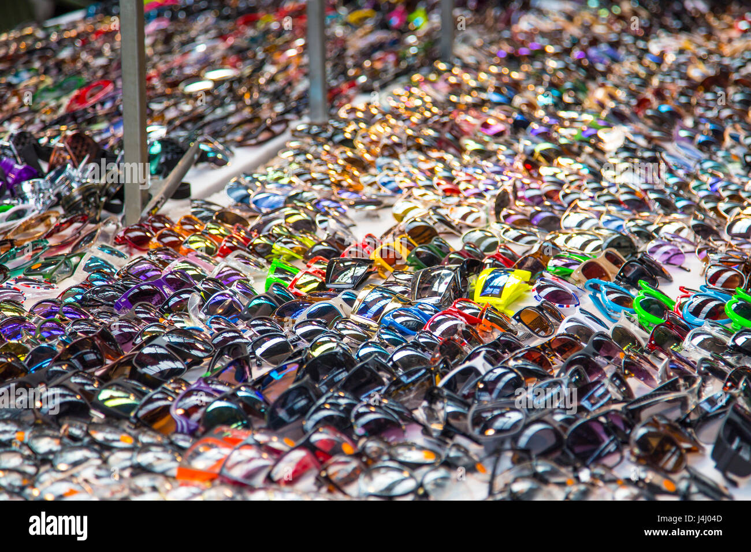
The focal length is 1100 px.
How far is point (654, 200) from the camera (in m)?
1.683
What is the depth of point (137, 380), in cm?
121.2
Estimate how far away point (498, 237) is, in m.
1.549
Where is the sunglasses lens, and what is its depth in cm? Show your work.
Position in the image: (594, 443)
Endpoints: (570, 431), (620, 457)
Size in pixels = √((620 - 570)² + (457 - 431)²) = 56 px
Real size ≈ 5.8 cm
Distance = focal length · real size / size in pixels = 1100 · 5.8 / 56 = 113.9 cm
